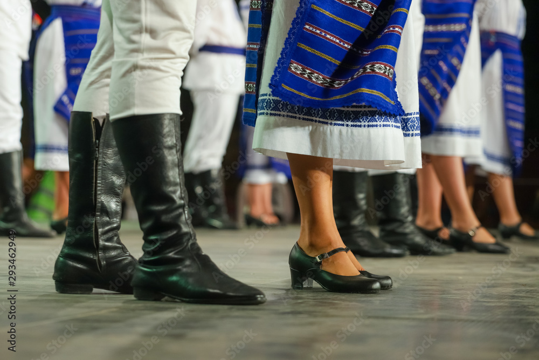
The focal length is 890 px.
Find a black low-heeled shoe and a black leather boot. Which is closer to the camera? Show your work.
Black low-heeled shoe: at (326, 278), depth ~ 200.5 cm
Black leather boot: at (170, 219), depth ~ 178.5 cm
Compare the depths: 178.5 < 200.5
Answer: black leather boot
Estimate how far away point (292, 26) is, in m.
2.057
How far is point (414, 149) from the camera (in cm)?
221.8
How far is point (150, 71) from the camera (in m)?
1.791
